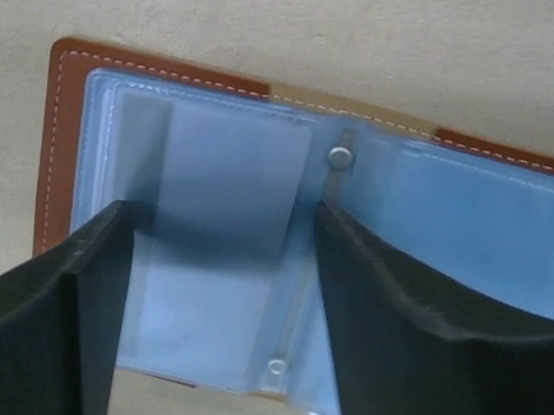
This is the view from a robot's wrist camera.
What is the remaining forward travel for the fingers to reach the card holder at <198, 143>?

1.6 centimeters

